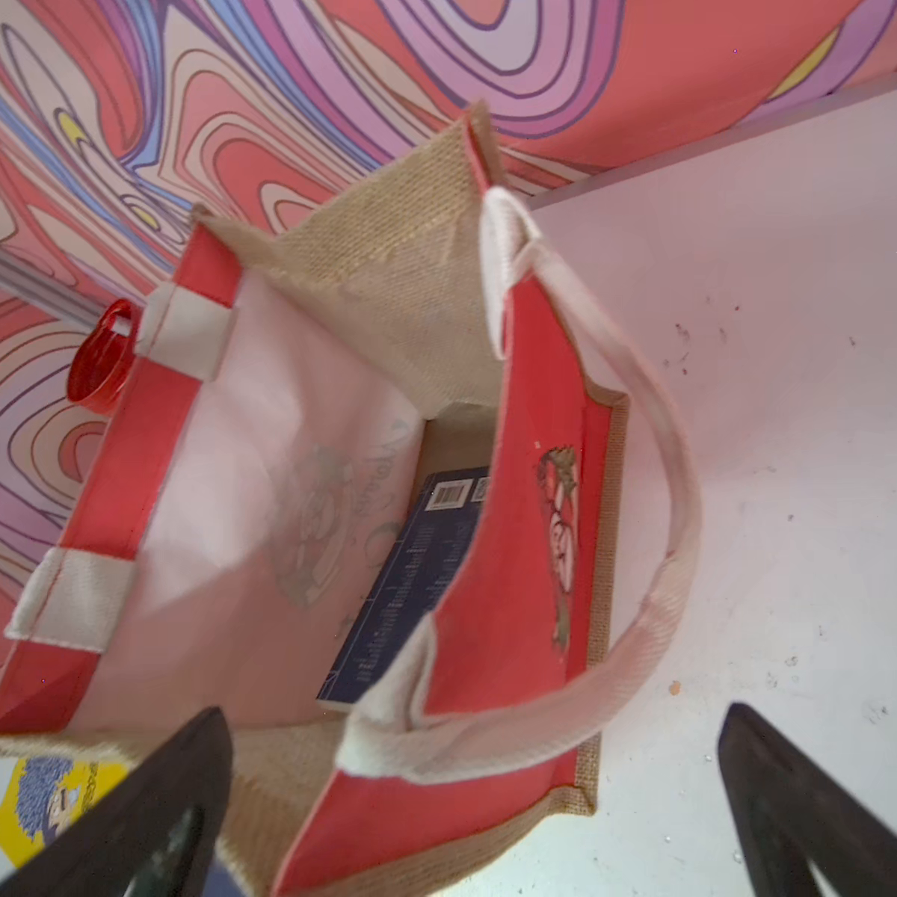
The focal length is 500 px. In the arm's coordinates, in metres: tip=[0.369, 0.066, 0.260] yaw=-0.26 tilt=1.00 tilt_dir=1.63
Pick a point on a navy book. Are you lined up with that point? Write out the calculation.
Navy book: pixel (430, 549)
Going straight down, the gripper lands at: (581, 727)
Gap right in the picture ≈ -0.146 m
Gap up in the picture ≈ 0.104 m
Picture right, in the arm's axes = (cos(yaw), sin(yaw)) = (cos(-0.26), sin(-0.26)) = (0.966, -0.257)
Picture up, in the arm's axes = (-sin(yaw), cos(yaw)) = (0.257, 0.966)
Move = gap right × picture right + gap up × picture up = -0.146 × (0.966, -0.257) + 0.104 × (0.257, 0.966) = (-0.114, 0.138) m
Goal = tip + move = (0.369, 0.066) + (-0.114, 0.138) = (0.255, 0.204) m
Distance to move = √((-0.114)² + 0.138²) = 0.179 m
Lined up (within 0.02 m)? 0.179 ≥ 0.02, so no
